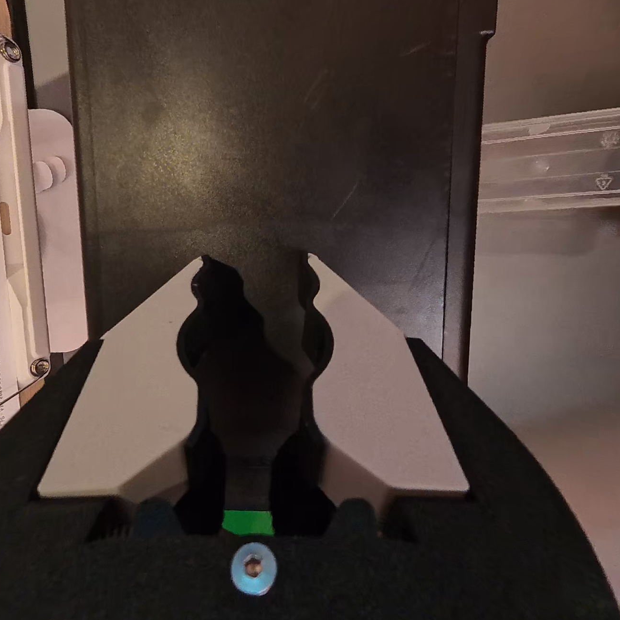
[request] In this picture, how far from the camera is the spot at [51, 442] (cm)?
[reply] 6.4 cm.
[request] Any idea how far the spot at [51, 442] is from the spot at [369, 10] (cm)?
[reply] 17.0 cm.
[request] How far is the spot at [417, 12] from me, looking through this camera (cm)?
[reply] 14.6 cm.
